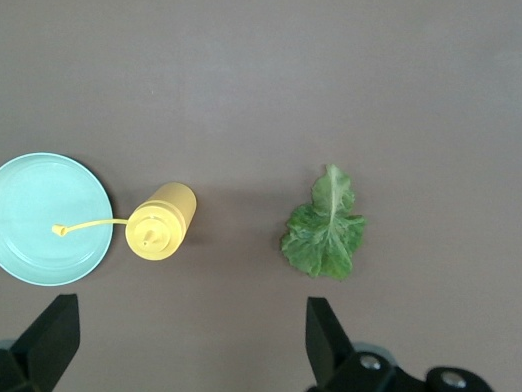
depth at the green lettuce leaf = 56.4 cm.
the green lettuce leaf size along longest axis = 15.7 cm.
the green lettuce leaf physical width = 10.6 cm.
distant one of the mint-green plate, the yellow squeeze bottle = The mint-green plate.
